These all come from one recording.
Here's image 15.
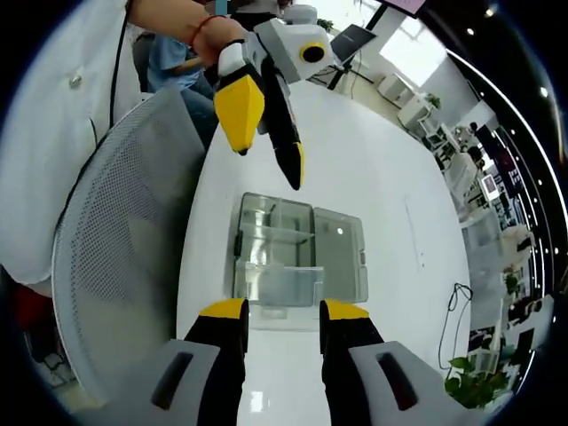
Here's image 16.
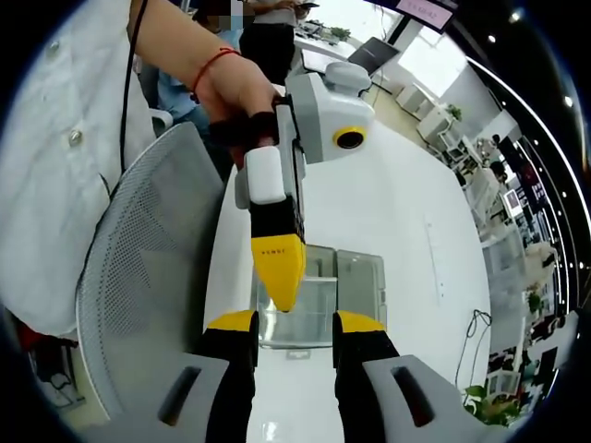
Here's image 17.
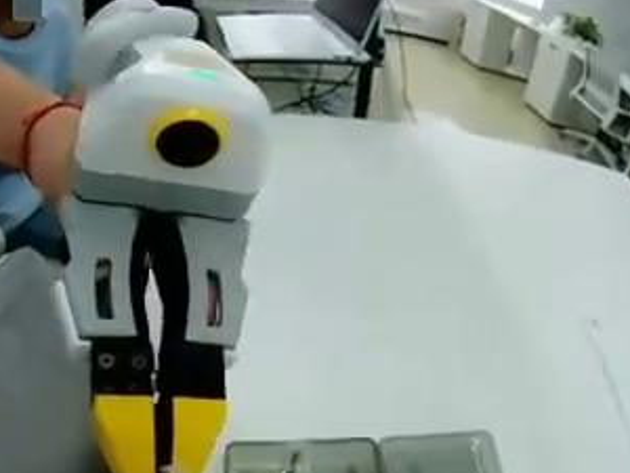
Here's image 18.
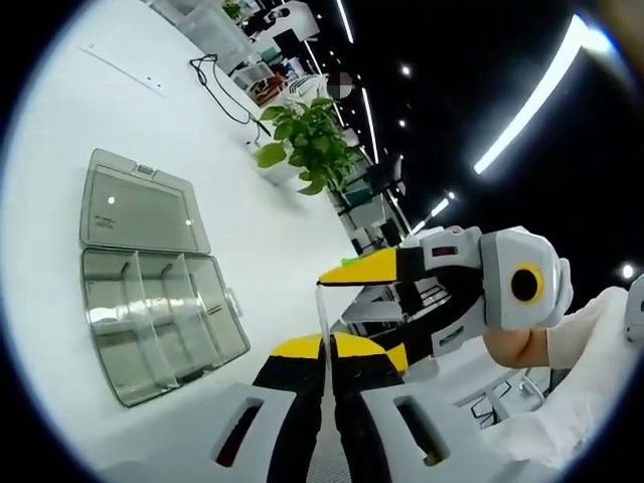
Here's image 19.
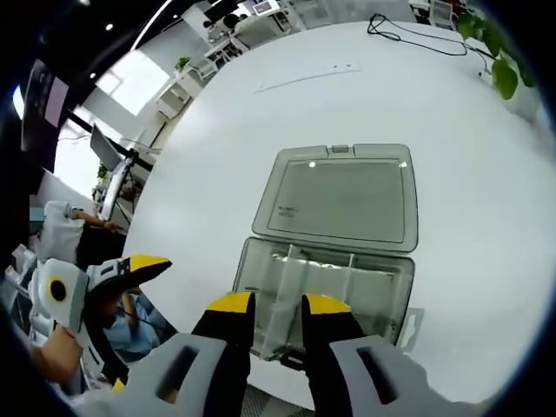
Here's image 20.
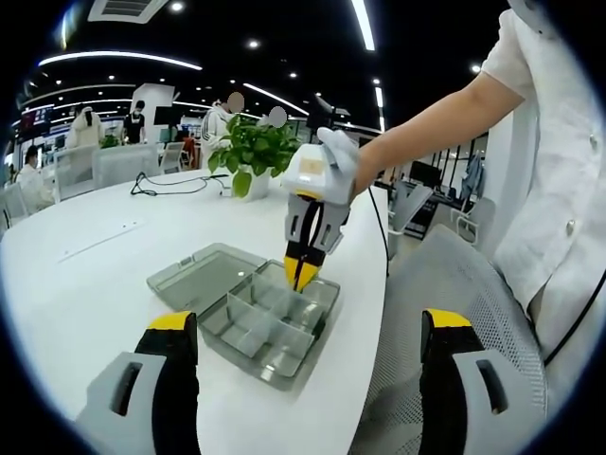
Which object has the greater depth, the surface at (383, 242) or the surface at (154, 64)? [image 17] The surface at (383, 242)
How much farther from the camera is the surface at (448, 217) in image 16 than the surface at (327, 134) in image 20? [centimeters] 43 centimetres
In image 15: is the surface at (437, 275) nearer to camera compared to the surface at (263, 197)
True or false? False
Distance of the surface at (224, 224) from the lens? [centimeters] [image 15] 29 centimetres
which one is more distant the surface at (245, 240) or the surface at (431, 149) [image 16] The surface at (431, 149)
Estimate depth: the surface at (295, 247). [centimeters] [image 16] 10 centimetres
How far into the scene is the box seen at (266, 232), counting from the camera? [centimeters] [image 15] 29 centimetres
